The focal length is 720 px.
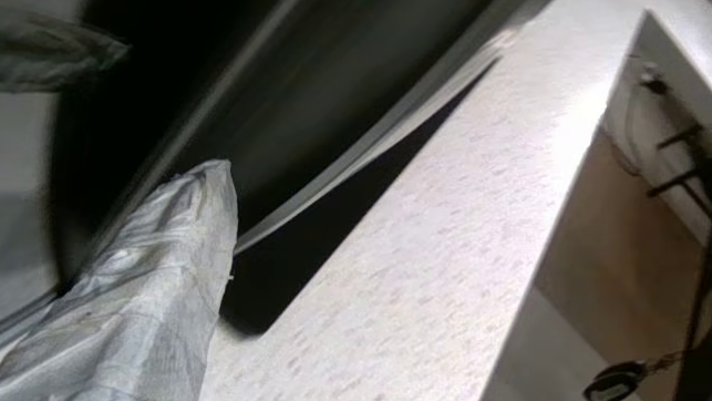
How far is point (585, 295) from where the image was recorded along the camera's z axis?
2003mm

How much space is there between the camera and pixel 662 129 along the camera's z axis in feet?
8.907

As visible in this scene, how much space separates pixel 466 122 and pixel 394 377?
0.180 m

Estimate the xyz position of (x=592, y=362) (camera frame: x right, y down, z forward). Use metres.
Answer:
(0.642, 0.442, 1.874)

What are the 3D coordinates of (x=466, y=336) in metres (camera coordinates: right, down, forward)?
(0.053, 0.064, 0.334)

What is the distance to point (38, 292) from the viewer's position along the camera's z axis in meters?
0.231

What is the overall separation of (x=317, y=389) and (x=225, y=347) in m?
0.039

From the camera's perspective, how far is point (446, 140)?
1.313 feet

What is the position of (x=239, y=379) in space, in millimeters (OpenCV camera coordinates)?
(-39, 62, 253)

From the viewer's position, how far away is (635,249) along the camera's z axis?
89.85 inches

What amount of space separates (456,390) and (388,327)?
0.043 meters

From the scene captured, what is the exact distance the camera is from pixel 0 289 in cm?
22.4

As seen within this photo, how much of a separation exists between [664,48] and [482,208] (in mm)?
516

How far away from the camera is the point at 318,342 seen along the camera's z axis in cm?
28.0

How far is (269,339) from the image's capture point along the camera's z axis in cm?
26.8

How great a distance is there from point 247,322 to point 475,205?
0.543ft

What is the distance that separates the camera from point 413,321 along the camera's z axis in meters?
0.317
